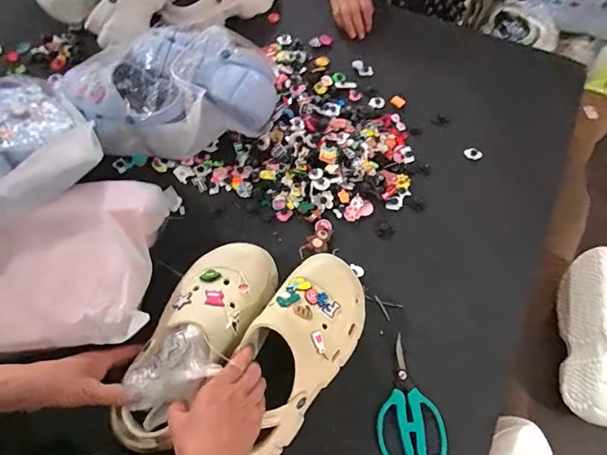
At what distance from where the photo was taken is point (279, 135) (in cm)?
69.4

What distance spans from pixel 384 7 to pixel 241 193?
69.3cm

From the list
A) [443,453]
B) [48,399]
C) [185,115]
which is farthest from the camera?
[185,115]

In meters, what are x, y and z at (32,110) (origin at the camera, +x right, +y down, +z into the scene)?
(-0.382, -0.165, 0.574)

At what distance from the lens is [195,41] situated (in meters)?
0.638

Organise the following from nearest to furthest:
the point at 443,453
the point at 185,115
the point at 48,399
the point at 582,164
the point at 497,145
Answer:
the point at 48,399, the point at 443,453, the point at 185,115, the point at 497,145, the point at 582,164

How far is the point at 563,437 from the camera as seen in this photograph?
633 millimetres

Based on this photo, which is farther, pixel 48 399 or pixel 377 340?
pixel 377 340

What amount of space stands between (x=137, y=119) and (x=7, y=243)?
0.824 ft

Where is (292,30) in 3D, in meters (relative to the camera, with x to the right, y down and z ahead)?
(-0.023, -0.409, 0.853)

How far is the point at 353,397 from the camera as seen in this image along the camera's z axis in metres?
0.528

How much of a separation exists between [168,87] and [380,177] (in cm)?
36.6

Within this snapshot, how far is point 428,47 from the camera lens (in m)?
0.787

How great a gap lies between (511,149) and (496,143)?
1.07 inches

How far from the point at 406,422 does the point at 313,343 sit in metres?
0.170

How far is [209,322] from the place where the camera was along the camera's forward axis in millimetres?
470

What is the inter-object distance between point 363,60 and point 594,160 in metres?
0.517

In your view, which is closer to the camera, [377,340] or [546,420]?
[377,340]

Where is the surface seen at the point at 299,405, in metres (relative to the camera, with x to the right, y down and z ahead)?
(-0.004, 0.198, 0.455)

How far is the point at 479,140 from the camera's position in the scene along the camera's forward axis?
722mm

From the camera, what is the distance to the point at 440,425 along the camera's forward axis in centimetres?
51.7

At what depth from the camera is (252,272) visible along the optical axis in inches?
20.95

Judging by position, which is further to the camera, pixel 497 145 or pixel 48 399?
pixel 497 145
